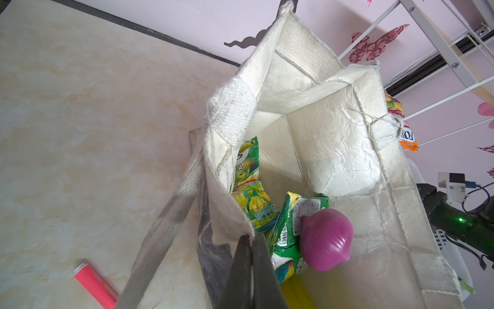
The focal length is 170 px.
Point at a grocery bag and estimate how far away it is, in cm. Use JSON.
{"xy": [316, 156], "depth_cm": 28.8}
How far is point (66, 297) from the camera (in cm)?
21.7
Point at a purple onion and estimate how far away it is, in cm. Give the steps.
Pixel: (326, 235)
Endpoints: (300, 240), (351, 240)
Apparent size = 351 - 300 = 51 px
Real size ≈ 5.9 cm
Depth = focal length × real size / apparent size = 170 × 5.9 / 51 = 19.7 cm
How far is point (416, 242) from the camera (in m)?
0.218
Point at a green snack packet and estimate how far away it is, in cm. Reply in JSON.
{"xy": [299, 205], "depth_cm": 23.2}
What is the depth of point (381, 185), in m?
0.245
